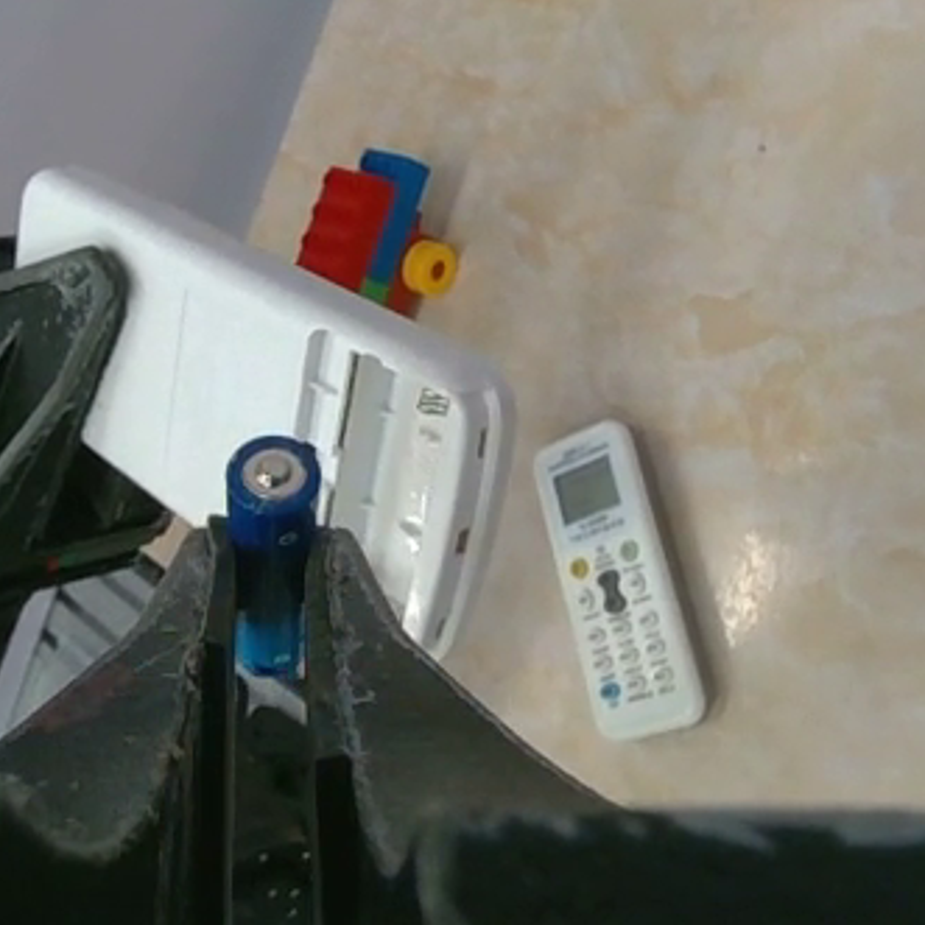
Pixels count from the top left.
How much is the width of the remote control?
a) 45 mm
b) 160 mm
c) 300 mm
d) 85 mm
a) 45 mm
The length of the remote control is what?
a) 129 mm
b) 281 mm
a) 129 mm
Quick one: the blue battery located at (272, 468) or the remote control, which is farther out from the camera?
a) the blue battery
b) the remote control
b) the remote control
